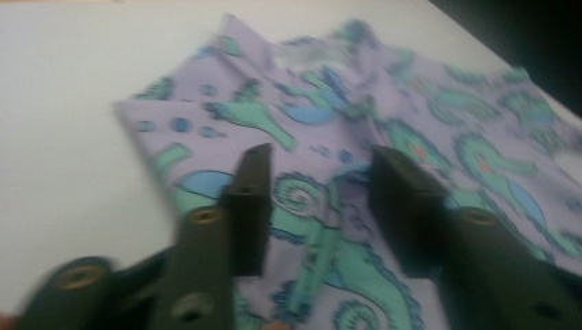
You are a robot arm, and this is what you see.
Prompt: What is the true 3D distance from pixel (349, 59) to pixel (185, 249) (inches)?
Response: 8.8in.

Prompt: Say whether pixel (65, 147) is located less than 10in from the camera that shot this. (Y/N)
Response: Y.

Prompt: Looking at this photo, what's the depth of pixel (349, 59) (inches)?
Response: 9.7in.

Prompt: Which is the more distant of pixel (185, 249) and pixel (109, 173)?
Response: Pixel (109, 173).

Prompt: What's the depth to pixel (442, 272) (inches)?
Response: 2.7in.

